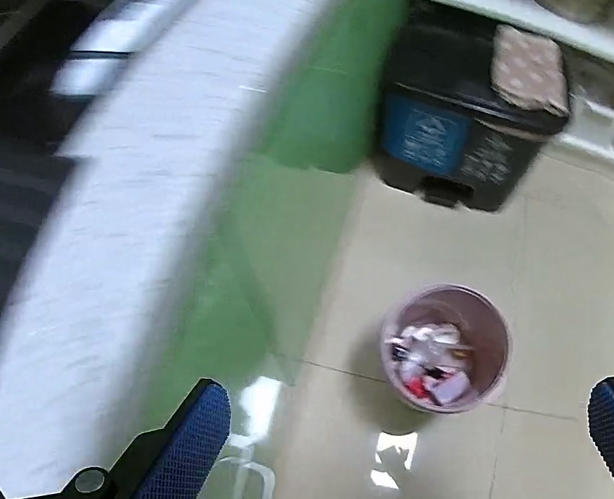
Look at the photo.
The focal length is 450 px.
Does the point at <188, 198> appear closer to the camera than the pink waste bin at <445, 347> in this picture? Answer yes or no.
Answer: yes
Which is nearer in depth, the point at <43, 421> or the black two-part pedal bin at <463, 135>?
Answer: point at <43, 421>
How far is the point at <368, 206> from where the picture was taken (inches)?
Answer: 44.1
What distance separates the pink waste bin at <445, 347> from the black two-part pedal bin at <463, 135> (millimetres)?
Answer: 445
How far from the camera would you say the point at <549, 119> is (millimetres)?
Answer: 764
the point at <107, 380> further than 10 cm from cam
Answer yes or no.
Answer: yes
